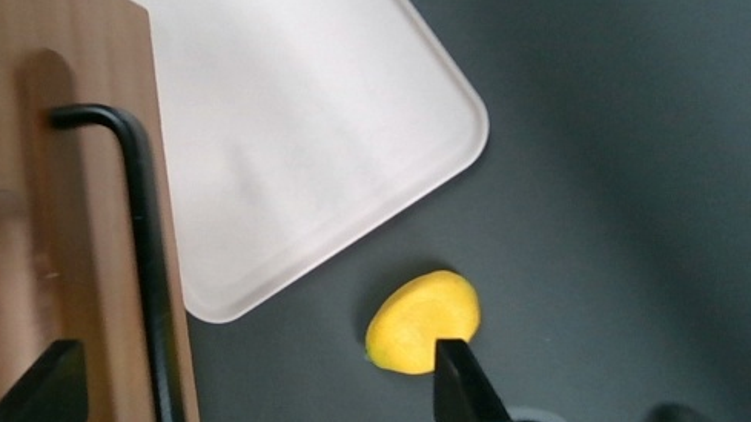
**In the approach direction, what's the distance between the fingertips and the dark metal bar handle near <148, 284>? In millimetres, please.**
21

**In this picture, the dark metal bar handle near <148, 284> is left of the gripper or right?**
left

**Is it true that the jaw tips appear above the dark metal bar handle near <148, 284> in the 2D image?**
no

